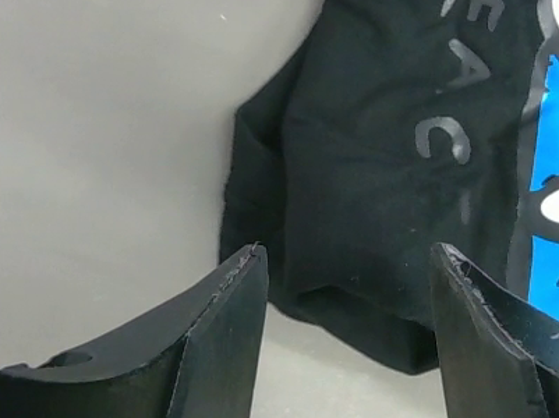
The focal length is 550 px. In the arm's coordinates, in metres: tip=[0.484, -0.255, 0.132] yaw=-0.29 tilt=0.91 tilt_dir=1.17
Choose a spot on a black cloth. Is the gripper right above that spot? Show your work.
Black cloth: at (356, 173)
Spot straight below the gripper: (324, 242)
Error right in the image ≈ 0.014 m
Error up in the image ≈ 0.028 m
Image right, in the arm's axes = (cos(yaw), sin(yaw)) = (cos(-0.29), sin(-0.29)) = (0.958, -0.286)
Image up, in the arm's axes = (-sin(yaw), cos(yaw)) = (0.286, 0.958)
Move = error right × image right + error up × image up = 0.014 × (0.958, -0.286) + 0.028 × (0.286, 0.958) = (0.021, 0.023) m
Goal = tip + move = (0.484, -0.255) + (0.021, 0.023) = (0.505, -0.232) m
Distance to move = √(0.021² + 0.023²) = 0.031 m
Lined up (within 0.02 m)? 0.031 ≥ 0.02, so no
